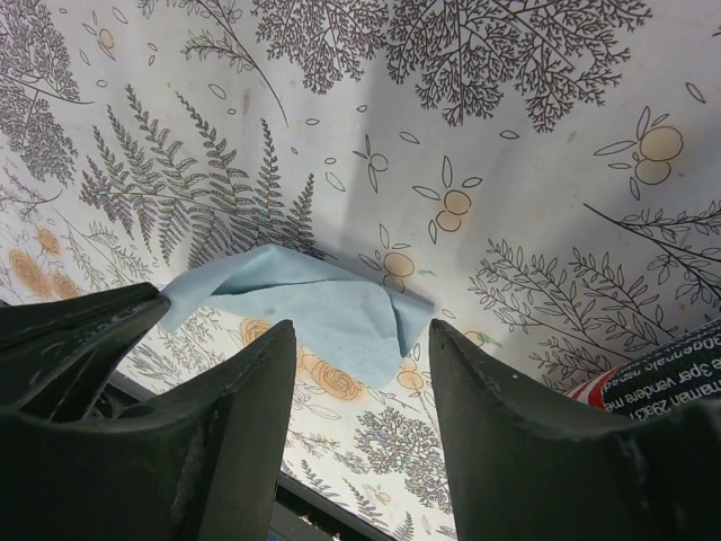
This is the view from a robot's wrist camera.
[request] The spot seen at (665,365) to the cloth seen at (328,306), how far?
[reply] Roughly 12.6 cm.
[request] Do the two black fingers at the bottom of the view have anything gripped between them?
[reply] They are around the edge of a pale folded cloth, but it isn't clear whether they are actually gripping it.
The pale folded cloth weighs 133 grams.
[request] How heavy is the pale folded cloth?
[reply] The pale folded cloth weighs 133 grams.
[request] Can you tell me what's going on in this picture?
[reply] Black gripper fingers reach toward a pale blue-grey folded cloth on a surface patterned with ferns, leaves and flowers, with another black tool at the cloth's left end and a dark patterned object at the right.
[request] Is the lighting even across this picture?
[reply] No, the upper part of the surface is fairly bright, while the dark items along the bottom and sides are in shadow.
